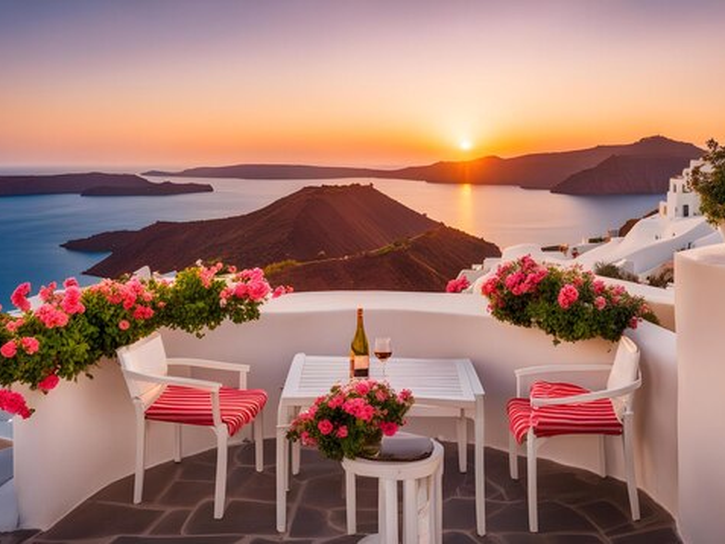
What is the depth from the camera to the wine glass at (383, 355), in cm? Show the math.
Opposite edges: (380, 337), (385, 378)
Actual size across the line of sight ≈ 22.2 cm
Apparent size = √((385 - 380)² + (378 - 337)²) = 41 px
Focal length ≈ 780 px
Depth = focal length · actual size / apparent size = 780 · 22.2 / 41 = 422.3 cm
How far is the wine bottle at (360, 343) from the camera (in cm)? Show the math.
Opposite edges: (359, 307), (359, 378)
Actual size across the line of sight ≈ 39.1 cm
Apparent size = 378 - 307 = 71 px
Depth = focal length · actual size / apparent size = 780 · 39.1 / 71 = 429.5 cm
